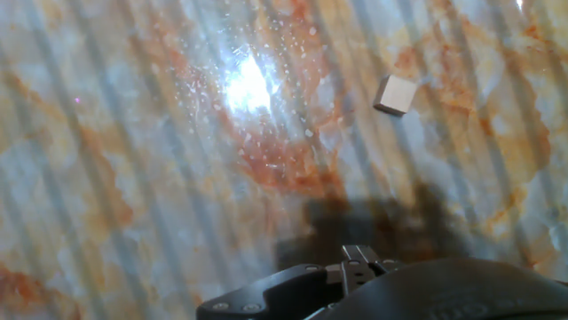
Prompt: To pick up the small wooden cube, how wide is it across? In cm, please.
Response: 3.3 cm

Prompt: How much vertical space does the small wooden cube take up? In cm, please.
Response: 2.9 cm

